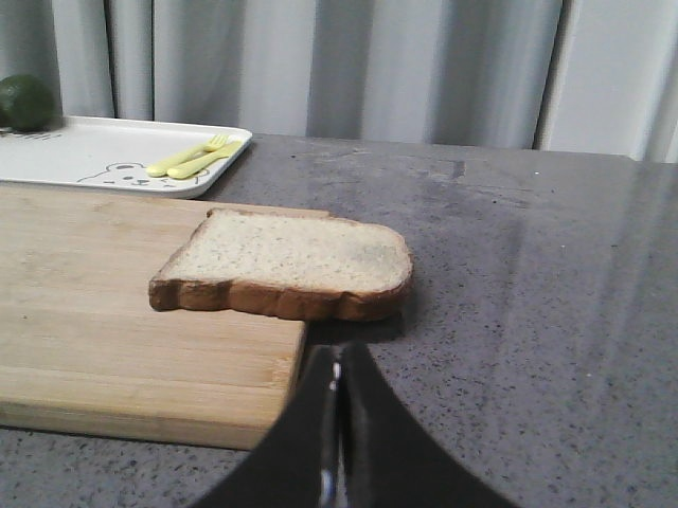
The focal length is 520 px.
Operator: Tell me the distance from the camera to the bread near (291, 266).
Robot: about 292 mm
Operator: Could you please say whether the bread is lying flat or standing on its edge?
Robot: It is lying flat.
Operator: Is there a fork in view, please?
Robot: Yes, a yellow one.
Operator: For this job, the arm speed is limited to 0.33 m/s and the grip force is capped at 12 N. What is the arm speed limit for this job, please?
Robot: 0.33 m/s
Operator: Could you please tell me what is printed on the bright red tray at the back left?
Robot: The tray is white, not red, with a black line drawing.
